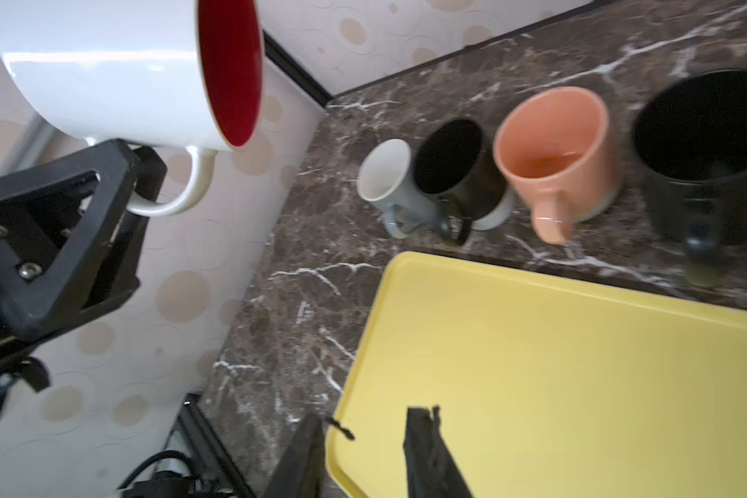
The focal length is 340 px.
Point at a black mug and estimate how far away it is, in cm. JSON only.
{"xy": [715, 140], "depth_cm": 25.6}
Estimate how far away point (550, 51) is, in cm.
44.8
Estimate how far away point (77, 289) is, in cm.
16.0
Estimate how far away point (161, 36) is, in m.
0.126
